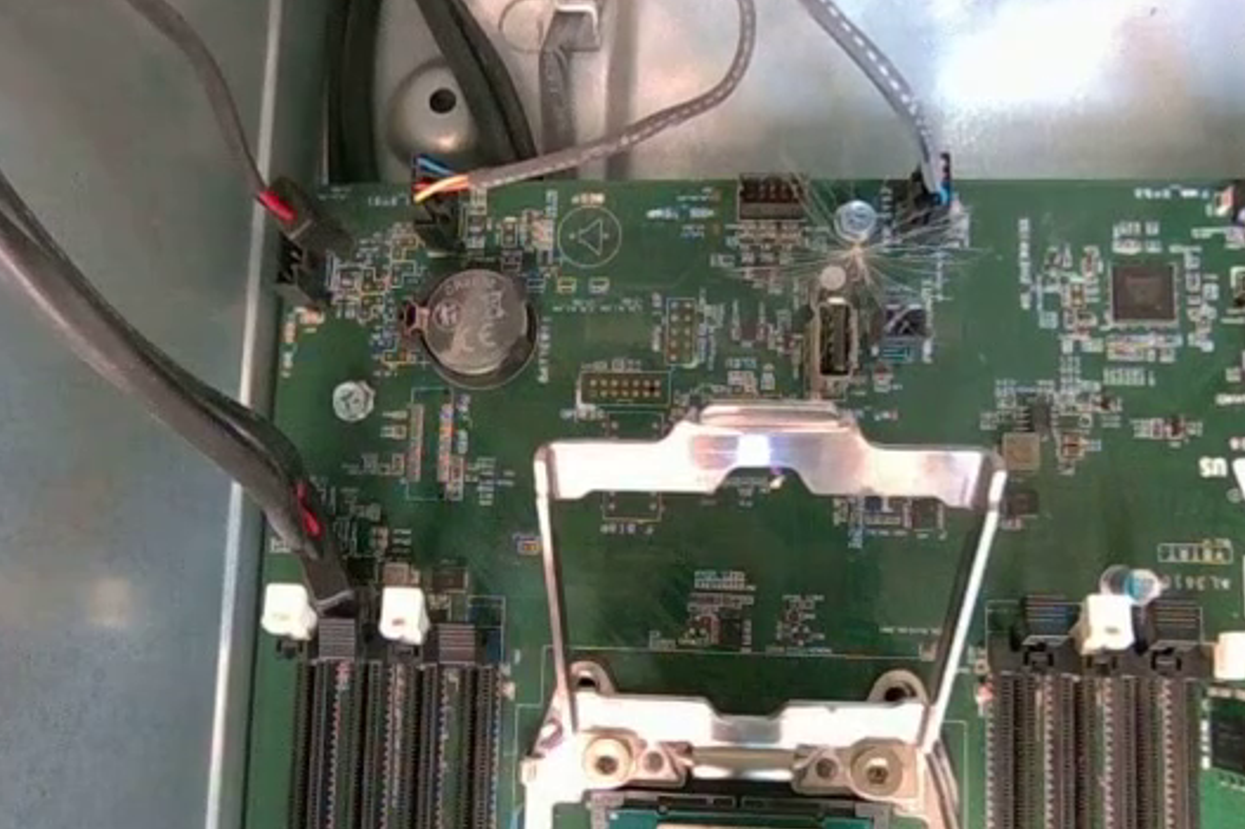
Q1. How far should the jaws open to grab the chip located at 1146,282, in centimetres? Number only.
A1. 1.1

